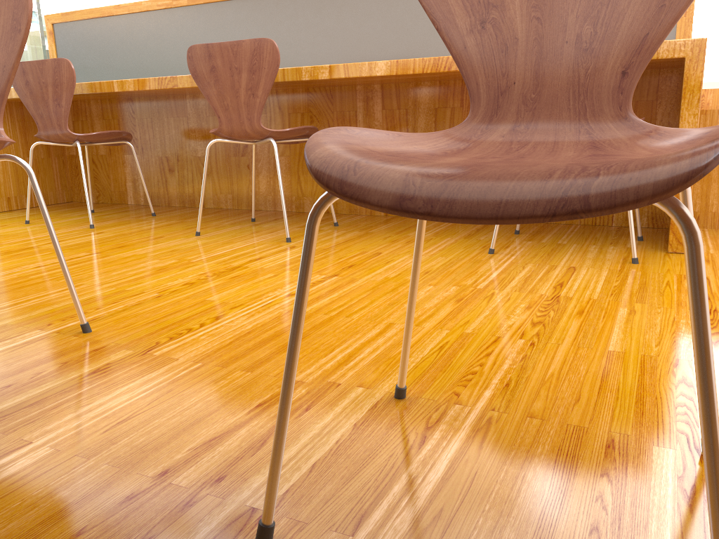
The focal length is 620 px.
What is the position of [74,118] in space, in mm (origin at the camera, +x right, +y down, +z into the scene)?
(-1572, -835, 3437)

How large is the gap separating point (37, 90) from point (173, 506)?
2.42 metres

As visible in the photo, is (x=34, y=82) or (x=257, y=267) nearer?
(x=257, y=267)

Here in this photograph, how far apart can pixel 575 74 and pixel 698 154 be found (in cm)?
31

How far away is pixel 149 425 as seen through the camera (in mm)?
870

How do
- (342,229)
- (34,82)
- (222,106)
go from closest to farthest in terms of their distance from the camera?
(222,106), (342,229), (34,82)

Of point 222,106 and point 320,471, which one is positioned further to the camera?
point 222,106

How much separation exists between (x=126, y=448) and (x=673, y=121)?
2095 millimetres

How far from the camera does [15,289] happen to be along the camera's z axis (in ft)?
5.37

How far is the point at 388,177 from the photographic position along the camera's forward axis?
1.69 feet

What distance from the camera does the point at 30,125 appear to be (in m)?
3.32

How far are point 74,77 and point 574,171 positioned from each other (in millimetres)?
2507

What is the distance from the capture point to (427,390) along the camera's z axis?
3.15 ft

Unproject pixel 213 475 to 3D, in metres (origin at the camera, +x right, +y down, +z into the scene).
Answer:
(-0.17, 0.25, 0.74)

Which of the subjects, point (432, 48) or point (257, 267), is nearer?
point (257, 267)

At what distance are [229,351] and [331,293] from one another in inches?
16.6

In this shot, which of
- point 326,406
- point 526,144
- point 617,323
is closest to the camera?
point 526,144

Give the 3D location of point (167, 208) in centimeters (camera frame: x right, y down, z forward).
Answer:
(-98, -31, 318)

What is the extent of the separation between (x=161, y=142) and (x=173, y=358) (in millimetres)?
2337

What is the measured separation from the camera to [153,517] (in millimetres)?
665

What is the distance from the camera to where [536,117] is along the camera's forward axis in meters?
0.72

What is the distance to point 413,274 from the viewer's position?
2.81 feet

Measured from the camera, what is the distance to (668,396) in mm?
917
